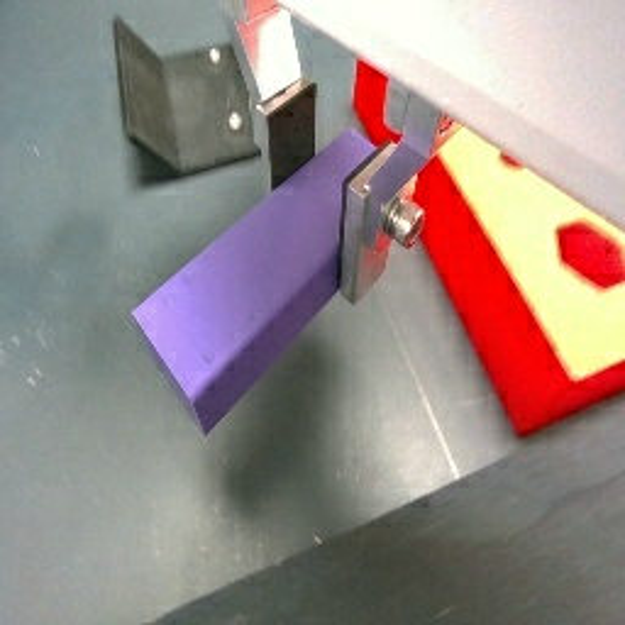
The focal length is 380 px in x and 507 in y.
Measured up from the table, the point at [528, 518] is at 3 cm.
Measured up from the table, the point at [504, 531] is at 3 cm.
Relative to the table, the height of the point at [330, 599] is 3 cm.
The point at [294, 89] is 11 cm above the table.
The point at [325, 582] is 2 cm above the table.
